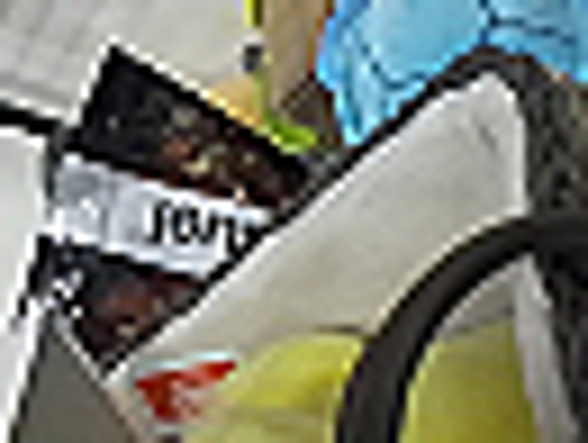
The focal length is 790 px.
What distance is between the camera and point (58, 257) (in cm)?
55.4

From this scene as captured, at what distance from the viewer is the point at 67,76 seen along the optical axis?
0.895 m

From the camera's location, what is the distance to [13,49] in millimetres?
845

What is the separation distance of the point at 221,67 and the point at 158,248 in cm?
37.5

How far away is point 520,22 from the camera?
407mm

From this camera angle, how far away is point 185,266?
60.2 cm

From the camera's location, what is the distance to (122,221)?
0.576 m

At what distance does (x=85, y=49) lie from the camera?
860mm

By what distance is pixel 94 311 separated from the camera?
0.571m

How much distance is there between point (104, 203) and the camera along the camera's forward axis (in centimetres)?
56.7

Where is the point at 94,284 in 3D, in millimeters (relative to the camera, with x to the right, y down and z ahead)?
(-145, 46, 568)

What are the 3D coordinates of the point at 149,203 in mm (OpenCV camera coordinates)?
(-109, -14, 586)

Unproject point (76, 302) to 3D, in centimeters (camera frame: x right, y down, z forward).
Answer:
(-15.8, 5.9, 56.7)
